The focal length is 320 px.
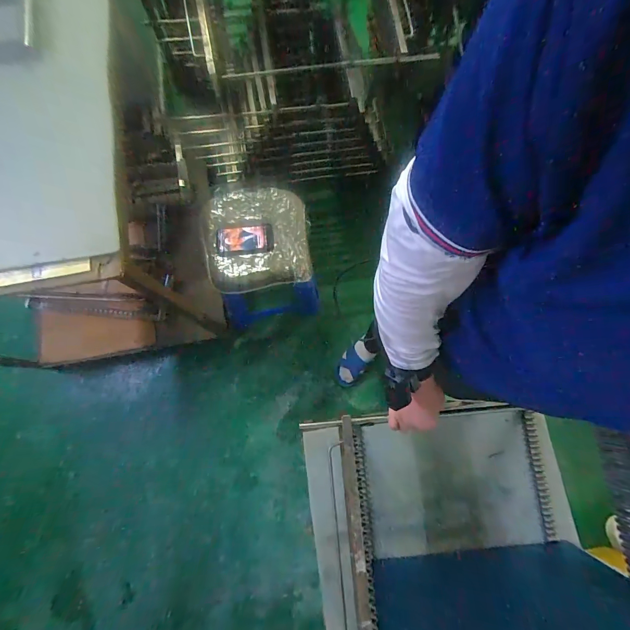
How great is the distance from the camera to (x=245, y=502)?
1.17 m

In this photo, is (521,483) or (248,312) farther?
(248,312)

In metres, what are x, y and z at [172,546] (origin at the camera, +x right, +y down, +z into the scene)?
(-0.487, 0.788, 1.096)

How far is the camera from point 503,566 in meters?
0.64

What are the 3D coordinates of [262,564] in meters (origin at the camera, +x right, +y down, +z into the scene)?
(-0.180, 0.860, 1.108)

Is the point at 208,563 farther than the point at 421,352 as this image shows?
Yes

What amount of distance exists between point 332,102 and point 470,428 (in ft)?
3.27

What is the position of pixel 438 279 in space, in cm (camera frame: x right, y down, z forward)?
(11.3, -3.2, 29.3)

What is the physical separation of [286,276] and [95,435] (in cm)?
94.6

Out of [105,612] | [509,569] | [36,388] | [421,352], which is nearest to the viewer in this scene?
[421,352]

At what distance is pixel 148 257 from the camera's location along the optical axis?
1.20 m

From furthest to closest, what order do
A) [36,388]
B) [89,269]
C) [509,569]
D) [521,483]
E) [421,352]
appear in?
[36,388], [521,483], [509,569], [89,269], [421,352]

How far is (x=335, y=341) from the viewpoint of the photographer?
1268 millimetres

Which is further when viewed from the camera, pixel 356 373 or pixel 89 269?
pixel 356 373

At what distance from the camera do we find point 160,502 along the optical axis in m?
1.12

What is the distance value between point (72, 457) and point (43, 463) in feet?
0.26

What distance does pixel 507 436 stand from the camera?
30.43 inches

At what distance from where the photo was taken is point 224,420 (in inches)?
48.26

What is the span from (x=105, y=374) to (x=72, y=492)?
0.40 m

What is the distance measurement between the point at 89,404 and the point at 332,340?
940 millimetres

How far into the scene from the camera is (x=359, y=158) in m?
1.20

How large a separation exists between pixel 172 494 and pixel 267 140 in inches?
49.35

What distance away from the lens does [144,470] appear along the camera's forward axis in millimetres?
1151
